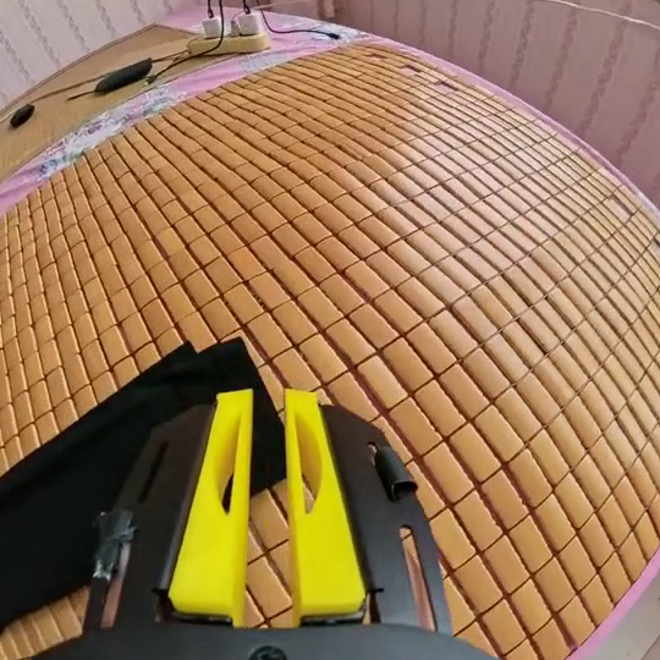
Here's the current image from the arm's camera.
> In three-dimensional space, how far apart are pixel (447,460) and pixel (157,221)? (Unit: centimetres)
Roughly 38.8cm in a straight line.
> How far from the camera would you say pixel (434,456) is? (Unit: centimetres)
Its depth is about 23.7cm.
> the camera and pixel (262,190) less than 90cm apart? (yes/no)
yes
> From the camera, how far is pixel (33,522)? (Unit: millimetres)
Somewhere near 194mm.
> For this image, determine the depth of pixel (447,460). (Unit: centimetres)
Somewhere near 23.6cm.
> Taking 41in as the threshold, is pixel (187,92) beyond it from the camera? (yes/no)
no
